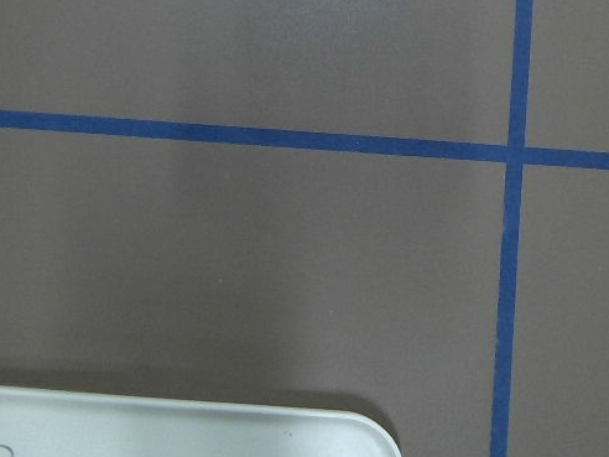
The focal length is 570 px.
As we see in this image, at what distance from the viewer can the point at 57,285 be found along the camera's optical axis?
33.3cm

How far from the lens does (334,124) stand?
32.9 cm

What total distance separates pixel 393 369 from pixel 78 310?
18.3 cm

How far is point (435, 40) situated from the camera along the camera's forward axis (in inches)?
12.86

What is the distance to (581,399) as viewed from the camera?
332 mm

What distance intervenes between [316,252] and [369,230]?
0.03 metres

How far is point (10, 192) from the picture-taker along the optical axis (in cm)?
33.2

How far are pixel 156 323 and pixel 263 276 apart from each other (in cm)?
6.6

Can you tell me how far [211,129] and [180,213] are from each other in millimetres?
52

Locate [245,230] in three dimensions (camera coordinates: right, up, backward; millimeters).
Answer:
(-34, -1, -331)

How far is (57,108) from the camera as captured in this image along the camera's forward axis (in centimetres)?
33.0

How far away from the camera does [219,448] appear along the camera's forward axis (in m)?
0.33

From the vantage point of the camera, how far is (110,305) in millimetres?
333

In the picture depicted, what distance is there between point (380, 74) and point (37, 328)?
245 millimetres

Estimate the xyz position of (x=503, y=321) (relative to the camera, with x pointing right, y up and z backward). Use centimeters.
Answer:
(11.5, -5.4, -33.1)

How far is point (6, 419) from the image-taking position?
1.087 feet

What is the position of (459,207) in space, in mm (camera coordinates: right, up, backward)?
(90, 12, -329)

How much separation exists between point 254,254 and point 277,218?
25 millimetres
